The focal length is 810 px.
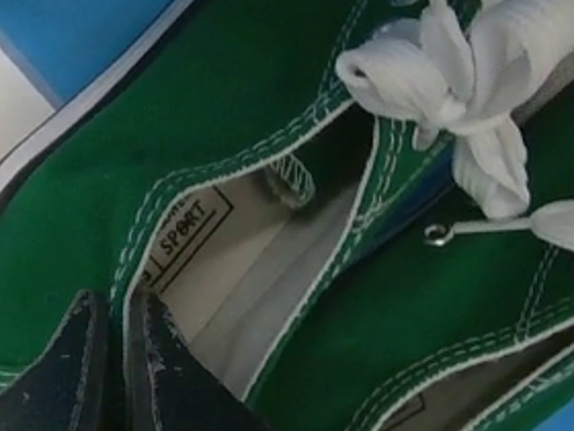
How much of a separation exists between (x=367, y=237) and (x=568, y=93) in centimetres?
7.2

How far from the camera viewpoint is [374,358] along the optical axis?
6.95 inches

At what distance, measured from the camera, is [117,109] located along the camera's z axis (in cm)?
16.7

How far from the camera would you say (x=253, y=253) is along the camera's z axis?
7.08 inches

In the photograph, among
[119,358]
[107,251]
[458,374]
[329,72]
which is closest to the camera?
[119,358]

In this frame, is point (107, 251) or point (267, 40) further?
point (267, 40)

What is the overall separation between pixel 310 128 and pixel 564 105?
0.257ft

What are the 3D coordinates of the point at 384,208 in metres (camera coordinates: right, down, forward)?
(0.019, -0.002, 0.168)

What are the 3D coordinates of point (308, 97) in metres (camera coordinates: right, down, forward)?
(0.004, -0.024, 0.165)

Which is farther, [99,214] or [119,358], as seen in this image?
[99,214]

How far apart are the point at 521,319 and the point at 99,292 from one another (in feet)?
0.32

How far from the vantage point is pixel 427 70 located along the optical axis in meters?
0.15

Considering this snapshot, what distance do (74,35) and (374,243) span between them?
0.311ft

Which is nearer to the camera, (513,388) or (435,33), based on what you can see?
(435,33)

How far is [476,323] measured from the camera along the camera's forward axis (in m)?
0.18

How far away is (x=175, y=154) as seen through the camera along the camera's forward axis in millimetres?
157

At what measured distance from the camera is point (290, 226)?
0.18 meters

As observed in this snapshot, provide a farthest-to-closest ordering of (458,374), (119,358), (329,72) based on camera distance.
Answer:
(458,374), (329,72), (119,358)

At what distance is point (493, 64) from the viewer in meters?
0.16

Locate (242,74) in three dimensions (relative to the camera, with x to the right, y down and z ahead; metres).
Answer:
(-0.010, -0.030, 0.171)

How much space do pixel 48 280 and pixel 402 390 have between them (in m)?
0.08

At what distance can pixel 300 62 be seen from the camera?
17.1 cm

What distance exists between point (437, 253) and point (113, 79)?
0.08 meters
